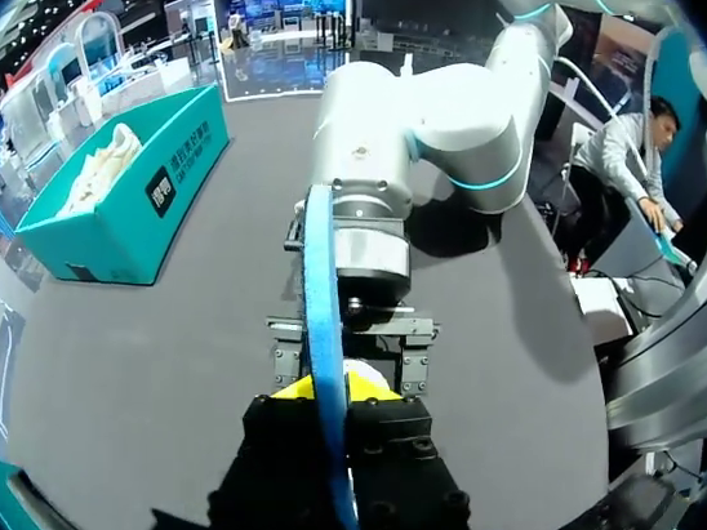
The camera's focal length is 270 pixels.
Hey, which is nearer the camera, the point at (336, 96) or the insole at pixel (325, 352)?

the insole at pixel (325, 352)

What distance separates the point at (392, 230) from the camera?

161 millimeters

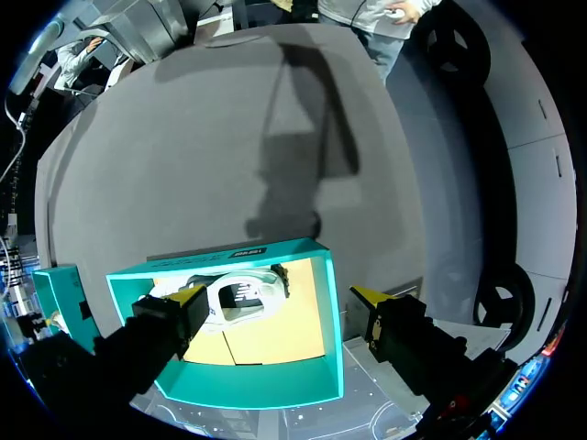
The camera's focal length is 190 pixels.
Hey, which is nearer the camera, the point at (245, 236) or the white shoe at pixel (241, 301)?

the white shoe at pixel (241, 301)

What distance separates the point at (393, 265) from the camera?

376 millimeters

